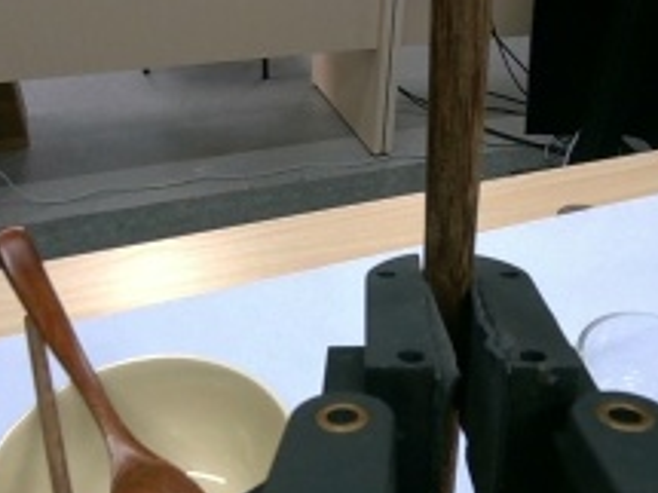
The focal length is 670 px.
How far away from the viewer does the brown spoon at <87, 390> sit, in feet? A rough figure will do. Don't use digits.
One foot
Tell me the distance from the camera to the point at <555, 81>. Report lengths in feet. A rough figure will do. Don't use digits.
Five feet
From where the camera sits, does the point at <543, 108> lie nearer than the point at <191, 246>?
No
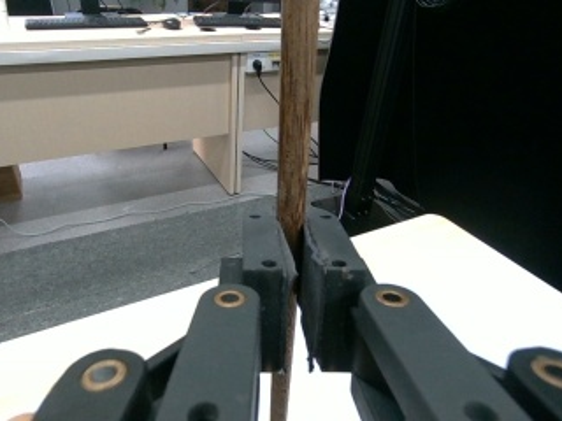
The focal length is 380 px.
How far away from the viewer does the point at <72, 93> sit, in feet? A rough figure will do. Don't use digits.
Four feet
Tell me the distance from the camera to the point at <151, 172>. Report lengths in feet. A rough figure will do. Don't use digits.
Seven feet
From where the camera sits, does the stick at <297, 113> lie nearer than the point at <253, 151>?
Yes
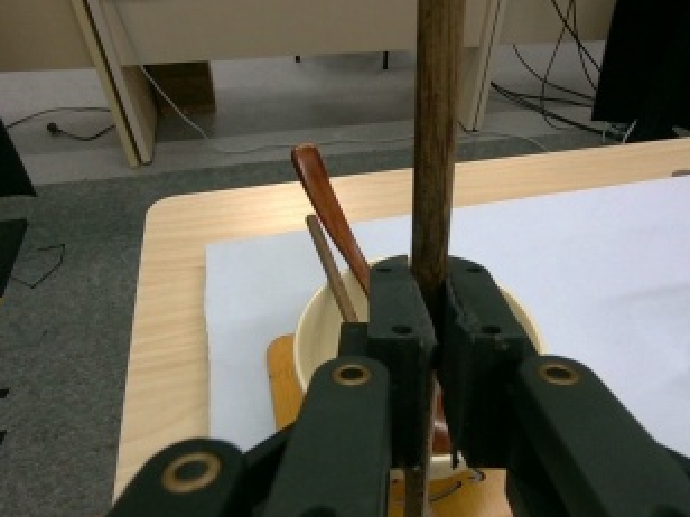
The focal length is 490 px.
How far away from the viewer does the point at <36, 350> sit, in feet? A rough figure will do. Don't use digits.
Four feet
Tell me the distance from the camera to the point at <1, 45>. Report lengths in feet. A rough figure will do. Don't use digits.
Five feet
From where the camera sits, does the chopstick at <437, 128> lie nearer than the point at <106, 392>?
Yes
